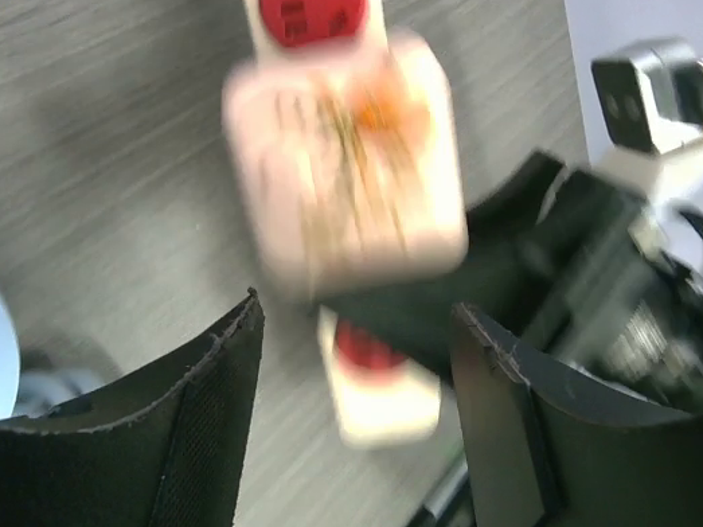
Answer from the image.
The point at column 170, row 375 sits 9.2 cm from the camera.
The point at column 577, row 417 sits 6.4 cm from the camera.
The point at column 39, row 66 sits 18.0 cm from the camera.
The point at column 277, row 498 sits 28.6 cm from the camera.
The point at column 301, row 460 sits 29.3 cm from the camera.
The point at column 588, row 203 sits 18.8 cm from the camera.
